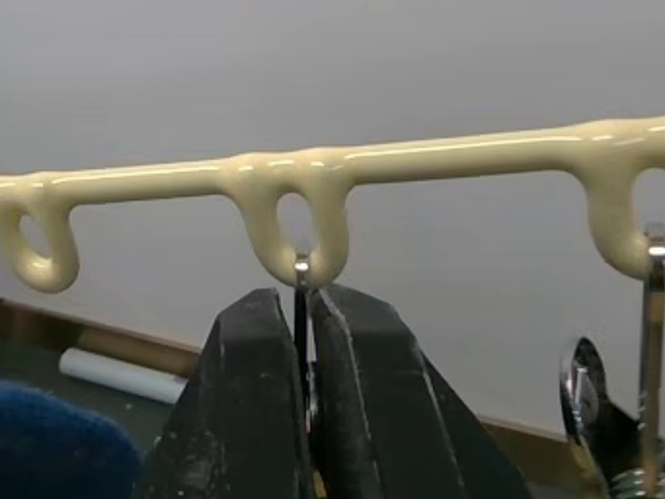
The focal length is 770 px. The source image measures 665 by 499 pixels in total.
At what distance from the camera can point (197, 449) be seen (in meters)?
0.069

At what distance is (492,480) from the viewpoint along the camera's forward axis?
0.226ft

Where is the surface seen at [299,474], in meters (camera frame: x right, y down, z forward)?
(-0.003, 0.019, 0.067)

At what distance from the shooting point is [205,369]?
0.079 meters

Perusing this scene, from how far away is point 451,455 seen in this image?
7.0cm

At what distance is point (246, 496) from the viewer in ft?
0.209

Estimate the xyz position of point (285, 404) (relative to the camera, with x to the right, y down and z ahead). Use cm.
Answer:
(-0.5, 1.5, 7.3)

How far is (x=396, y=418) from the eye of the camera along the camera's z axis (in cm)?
7.3

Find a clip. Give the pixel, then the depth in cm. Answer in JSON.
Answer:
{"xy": [295, 273], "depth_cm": 11.0}

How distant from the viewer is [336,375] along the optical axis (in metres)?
0.082

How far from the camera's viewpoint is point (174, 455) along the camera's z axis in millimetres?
70
